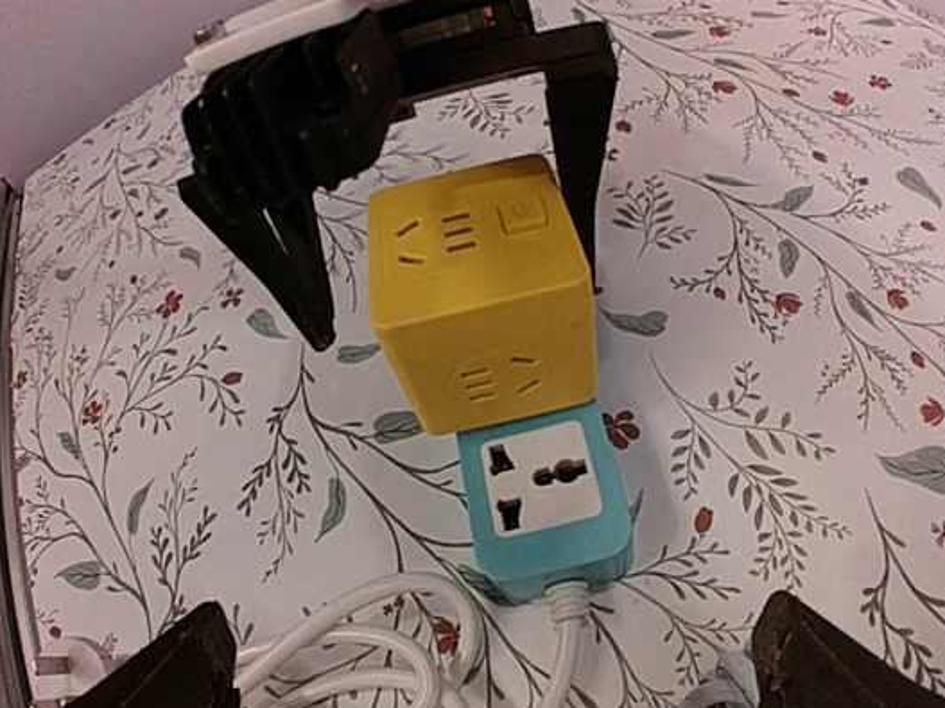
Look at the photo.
(1) How far must I push the gripper forward so the fingertips line up with the yellow cube adapter located at x=481, y=303?
Solution: 8 centimeters.
(2) Which way should I jog the tool to line it up with the teal power strip located at x=549, y=517, left or right?
Solution: Right.
(3) Check whether the end effector's approach axis comes within 5 centimeters of the yellow cube adapter located at x=481, y=303. (Y/N)
Solution: Y.
